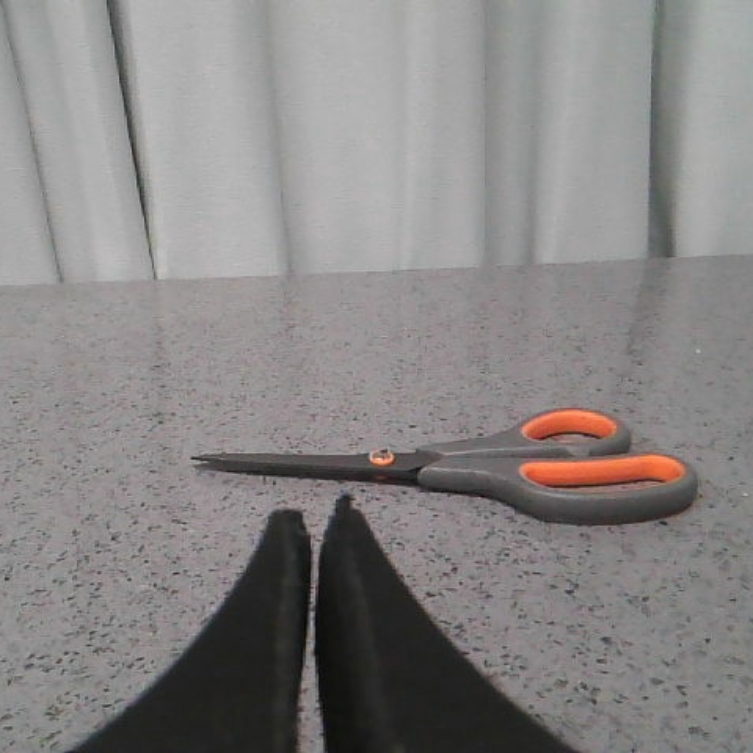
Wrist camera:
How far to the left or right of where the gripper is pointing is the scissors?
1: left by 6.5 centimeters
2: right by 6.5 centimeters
2
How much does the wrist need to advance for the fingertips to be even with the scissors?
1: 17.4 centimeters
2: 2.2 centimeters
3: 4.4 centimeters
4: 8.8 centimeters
1
